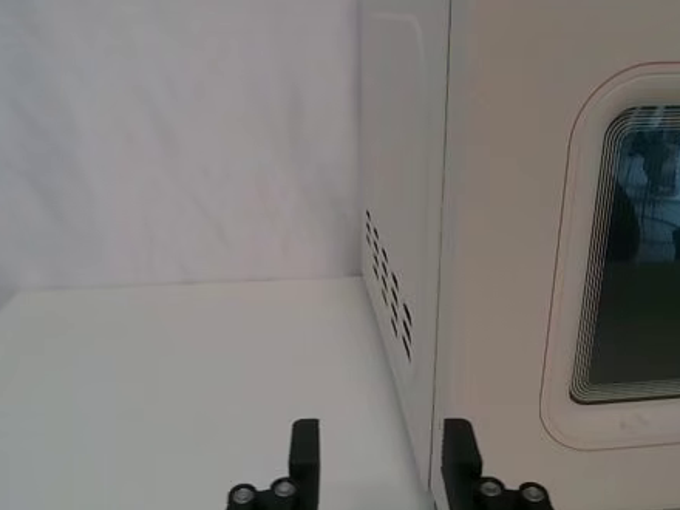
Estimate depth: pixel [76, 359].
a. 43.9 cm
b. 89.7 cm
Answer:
a.
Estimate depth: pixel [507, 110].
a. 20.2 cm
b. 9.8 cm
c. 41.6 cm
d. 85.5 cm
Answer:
a.
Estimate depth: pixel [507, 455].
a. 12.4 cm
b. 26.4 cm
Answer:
b.
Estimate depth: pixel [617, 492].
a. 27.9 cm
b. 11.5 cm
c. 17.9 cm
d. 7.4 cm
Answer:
a.
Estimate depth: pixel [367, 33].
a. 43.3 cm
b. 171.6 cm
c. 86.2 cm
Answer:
a.
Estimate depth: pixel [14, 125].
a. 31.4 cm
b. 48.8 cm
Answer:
b.
